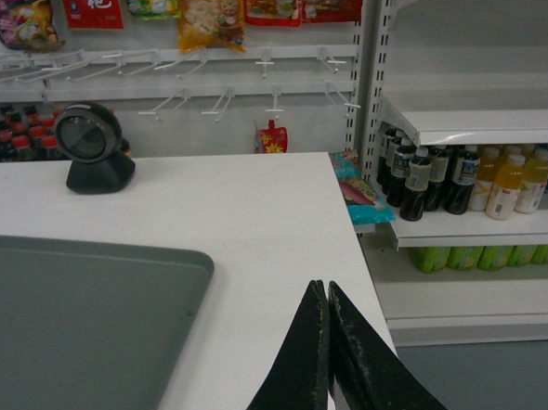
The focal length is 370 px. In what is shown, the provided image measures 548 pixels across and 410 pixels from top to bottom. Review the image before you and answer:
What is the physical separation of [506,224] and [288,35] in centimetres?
77.8

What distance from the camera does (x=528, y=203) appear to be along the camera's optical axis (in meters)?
0.996

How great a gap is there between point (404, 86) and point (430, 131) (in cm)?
31.7

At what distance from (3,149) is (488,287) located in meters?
1.408

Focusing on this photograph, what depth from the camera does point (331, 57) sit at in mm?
1014

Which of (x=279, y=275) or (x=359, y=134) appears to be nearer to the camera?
(x=279, y=275)

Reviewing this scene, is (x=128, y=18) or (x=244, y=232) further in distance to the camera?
(x=128, y=18)

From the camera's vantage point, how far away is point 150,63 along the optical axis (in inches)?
40.01

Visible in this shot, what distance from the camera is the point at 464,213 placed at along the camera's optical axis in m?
1.021

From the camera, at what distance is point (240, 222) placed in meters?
0.510

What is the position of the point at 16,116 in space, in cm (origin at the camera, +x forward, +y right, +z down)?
(100.2, -68.0, -23.5)

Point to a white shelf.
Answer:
[485, 122]

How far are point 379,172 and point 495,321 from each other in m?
0.553

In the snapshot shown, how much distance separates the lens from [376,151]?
1160 mm

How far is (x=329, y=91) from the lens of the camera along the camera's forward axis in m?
1.067

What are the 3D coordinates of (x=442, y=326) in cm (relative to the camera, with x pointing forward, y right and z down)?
(104.4, 48.5, 34.9)

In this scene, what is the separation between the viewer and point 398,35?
1.002 meters

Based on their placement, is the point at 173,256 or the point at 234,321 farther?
the point at 173,256
